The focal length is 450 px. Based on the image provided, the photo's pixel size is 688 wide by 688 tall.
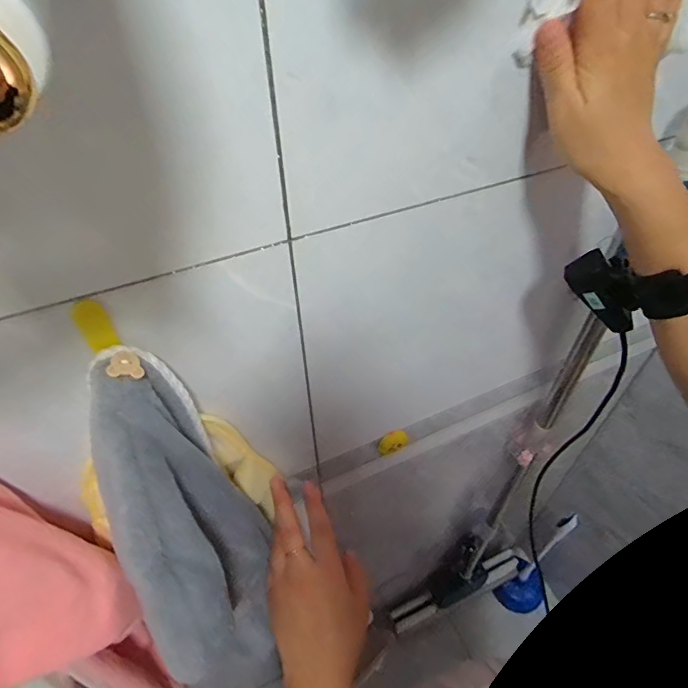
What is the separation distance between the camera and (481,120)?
300 mm

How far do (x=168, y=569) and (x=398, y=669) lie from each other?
3.092 ft

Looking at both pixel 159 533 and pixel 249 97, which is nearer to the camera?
pixel 249 97

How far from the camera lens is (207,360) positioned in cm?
33.7

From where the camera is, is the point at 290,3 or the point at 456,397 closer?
the point at 290,3

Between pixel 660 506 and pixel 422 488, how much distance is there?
0.44 metres

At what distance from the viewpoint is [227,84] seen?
225mm

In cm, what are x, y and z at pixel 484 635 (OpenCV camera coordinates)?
(32.4, 67.4, 104.0)

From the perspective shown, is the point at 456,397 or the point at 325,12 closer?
the point at 325,12

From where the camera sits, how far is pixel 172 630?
276mm

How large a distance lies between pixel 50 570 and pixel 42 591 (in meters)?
0.01

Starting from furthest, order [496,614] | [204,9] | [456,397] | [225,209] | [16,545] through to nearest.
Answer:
1. [496,614]
2. [456,397]
3. [16,545]
4. [225,209]
5. [204,9]

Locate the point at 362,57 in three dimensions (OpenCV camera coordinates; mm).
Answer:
(10, -154, 242)

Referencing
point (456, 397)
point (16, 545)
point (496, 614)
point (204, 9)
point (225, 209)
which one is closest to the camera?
point (204, 9)

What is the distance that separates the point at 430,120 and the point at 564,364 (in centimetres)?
40.3

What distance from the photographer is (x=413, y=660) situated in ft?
3.30

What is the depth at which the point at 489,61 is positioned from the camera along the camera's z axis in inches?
10.82

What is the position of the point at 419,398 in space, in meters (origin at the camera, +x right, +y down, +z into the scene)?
(0.088, 0.063, 0.522)

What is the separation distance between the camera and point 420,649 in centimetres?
102.3

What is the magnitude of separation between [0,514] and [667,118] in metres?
0.59

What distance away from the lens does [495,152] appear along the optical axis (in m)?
0.32

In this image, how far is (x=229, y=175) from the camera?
257 millimetres

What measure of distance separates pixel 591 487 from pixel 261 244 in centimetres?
85.5
